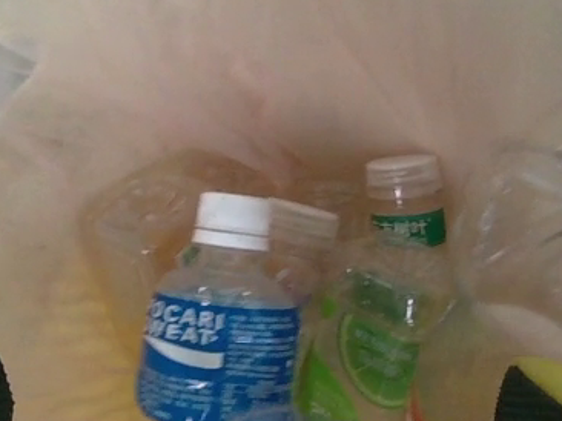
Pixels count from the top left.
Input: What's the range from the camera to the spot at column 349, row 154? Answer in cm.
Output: approximately 33.4 cm
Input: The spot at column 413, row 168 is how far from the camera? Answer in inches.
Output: approximately 12.6 in
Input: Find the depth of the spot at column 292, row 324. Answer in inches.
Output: approximately 9.4 in
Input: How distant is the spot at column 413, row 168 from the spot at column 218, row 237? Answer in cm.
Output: approximately 12.9 cm
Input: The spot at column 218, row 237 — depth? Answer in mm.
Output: approximately 237 mm
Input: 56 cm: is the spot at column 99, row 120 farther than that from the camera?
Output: no
